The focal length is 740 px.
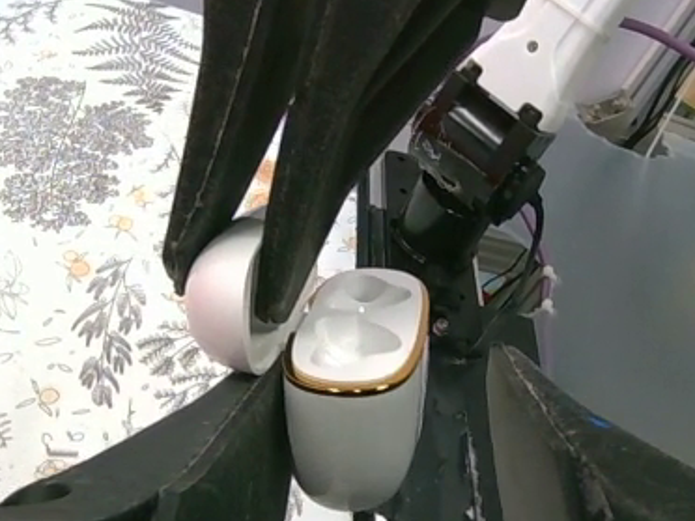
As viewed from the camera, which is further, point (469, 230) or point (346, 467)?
point (469, 230)

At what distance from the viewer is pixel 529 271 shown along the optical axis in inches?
22.39

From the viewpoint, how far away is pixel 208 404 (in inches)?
4.26

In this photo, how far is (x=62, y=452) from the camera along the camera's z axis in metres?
0.375

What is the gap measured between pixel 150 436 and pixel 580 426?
2.23 inches

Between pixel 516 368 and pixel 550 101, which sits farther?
pixel 550 101

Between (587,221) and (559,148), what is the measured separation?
4.02 inches

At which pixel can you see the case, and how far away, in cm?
(357, 415), 11.3 cm

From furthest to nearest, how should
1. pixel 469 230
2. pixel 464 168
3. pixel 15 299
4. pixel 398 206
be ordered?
pixel 398 206
pixel 469 230
pixel 464 168
pixel 15 299

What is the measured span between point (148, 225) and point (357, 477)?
40.2cm

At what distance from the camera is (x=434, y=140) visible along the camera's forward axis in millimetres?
463

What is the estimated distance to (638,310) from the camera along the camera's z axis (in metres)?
0.595

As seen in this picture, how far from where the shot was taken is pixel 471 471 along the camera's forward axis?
1.441 feet

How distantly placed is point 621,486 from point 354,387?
0.156ft

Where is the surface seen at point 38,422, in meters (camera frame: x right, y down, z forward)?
(-0.157, 0.083, 0.382)

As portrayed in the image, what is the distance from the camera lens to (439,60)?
5.73 inches

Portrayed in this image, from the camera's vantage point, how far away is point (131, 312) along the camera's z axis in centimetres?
44.3

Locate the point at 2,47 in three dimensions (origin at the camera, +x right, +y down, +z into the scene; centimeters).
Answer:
(-25.7, -15.9, 56.5)
